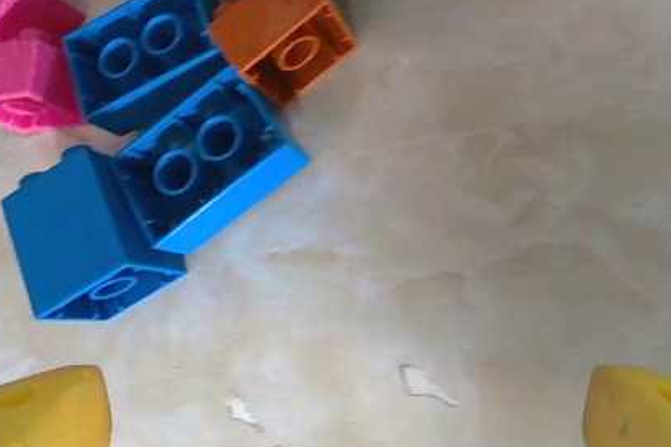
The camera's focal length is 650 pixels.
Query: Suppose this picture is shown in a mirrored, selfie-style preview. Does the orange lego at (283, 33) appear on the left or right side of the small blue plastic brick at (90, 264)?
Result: left
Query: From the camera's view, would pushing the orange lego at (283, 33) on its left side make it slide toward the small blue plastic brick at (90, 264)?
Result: no
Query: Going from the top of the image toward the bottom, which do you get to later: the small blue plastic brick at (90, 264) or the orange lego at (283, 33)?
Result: the small blue plastic brick
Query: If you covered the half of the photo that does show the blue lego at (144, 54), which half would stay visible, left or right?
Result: right
